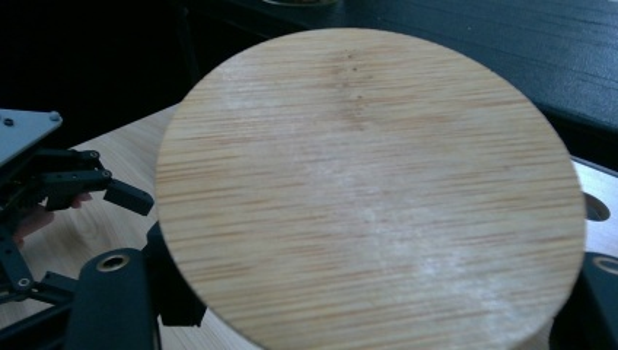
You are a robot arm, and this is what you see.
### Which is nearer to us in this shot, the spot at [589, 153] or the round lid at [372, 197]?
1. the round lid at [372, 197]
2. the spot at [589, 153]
1

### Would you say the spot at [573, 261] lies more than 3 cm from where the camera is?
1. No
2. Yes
2

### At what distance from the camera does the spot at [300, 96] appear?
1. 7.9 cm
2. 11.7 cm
1

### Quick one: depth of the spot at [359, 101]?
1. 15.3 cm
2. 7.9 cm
2

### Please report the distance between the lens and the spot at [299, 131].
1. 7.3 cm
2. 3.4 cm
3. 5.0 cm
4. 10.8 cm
1

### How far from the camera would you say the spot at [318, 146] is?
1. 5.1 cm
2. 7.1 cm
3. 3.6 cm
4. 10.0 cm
2

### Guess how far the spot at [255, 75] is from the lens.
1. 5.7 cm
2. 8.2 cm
2

